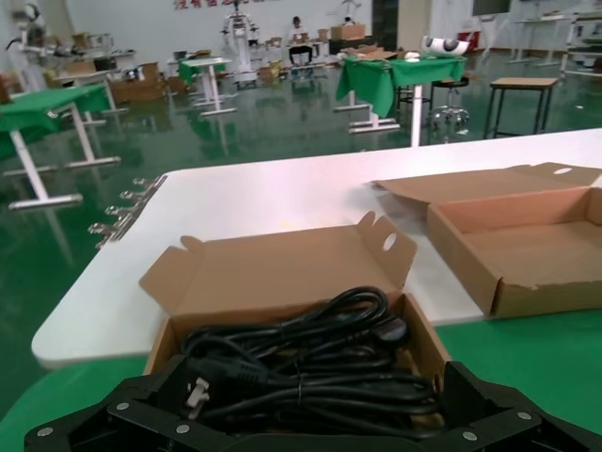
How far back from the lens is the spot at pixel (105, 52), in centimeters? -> 601.0 cm.
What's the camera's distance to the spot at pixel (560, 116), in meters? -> 3.272 m.
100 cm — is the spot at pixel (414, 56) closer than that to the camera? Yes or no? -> No.
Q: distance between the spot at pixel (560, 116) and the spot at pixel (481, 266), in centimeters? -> 375.2 cm.
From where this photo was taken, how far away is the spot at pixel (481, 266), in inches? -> 14.8 in.
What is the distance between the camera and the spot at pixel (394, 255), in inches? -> 16.0 in.
